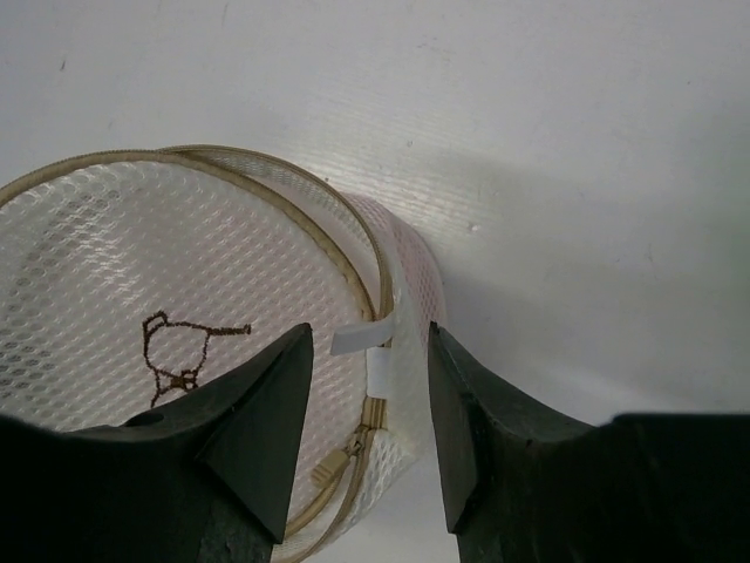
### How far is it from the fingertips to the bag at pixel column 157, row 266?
8.4 centimeters

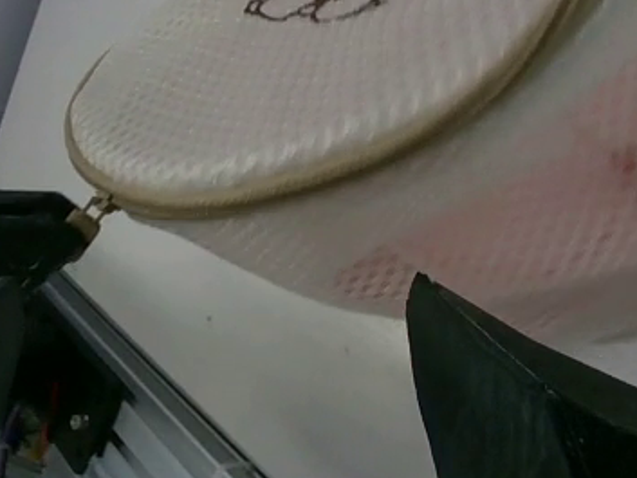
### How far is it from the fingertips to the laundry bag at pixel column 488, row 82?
7.1 centimeters

